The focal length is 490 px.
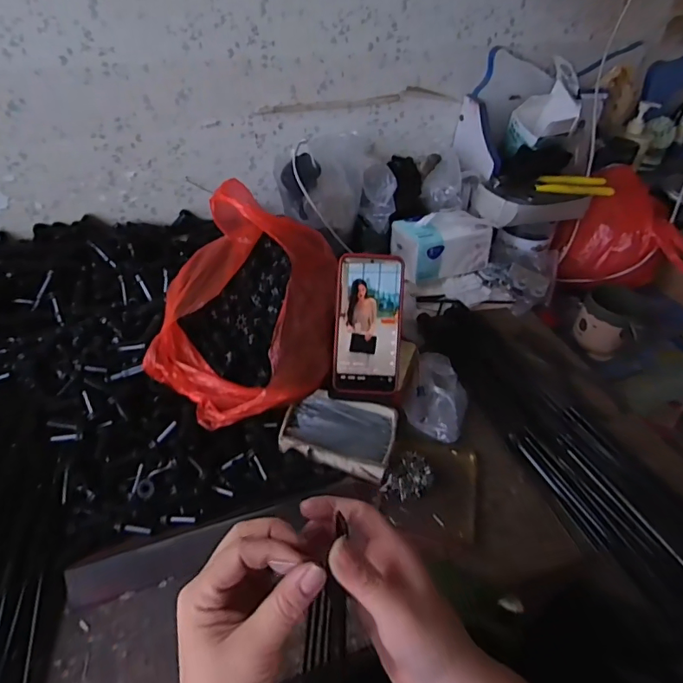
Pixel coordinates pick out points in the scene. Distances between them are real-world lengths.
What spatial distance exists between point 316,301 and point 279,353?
8.3 cm

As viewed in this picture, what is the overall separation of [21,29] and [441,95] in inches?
25.54

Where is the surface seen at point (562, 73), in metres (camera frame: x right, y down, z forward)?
(0.392, -0.479, 0.832)

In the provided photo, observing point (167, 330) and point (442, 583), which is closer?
point (442, 583)

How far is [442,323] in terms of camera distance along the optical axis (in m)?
0.75

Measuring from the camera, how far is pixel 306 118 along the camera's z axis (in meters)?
0.78

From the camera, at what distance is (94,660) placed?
445 millimetres

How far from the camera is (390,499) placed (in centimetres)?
56.5

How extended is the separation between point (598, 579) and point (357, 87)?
0.75 metres

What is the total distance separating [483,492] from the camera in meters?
0.58

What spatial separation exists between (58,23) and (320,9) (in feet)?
1.17

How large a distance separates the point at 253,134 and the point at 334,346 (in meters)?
0.41

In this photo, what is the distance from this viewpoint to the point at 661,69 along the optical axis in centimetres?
100.1

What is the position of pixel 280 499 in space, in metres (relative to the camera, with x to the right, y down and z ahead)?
(-0.065, 0.162, 0.529)

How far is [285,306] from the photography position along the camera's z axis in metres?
0.58

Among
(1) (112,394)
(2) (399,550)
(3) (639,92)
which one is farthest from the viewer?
(3) (639,92)

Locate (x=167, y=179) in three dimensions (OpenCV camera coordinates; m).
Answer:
(-0.287, -0.268, 0.771)

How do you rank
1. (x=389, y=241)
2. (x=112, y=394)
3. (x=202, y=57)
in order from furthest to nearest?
1. (x=389, y=241)
2. (x=202, y=57)
3. (x=112, y=394)

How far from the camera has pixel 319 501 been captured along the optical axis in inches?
13.89

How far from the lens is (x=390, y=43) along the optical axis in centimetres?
74.4

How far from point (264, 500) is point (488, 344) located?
0.39 m

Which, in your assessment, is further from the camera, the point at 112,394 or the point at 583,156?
the point at 583,156

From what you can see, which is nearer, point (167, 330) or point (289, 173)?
point (167, 330)
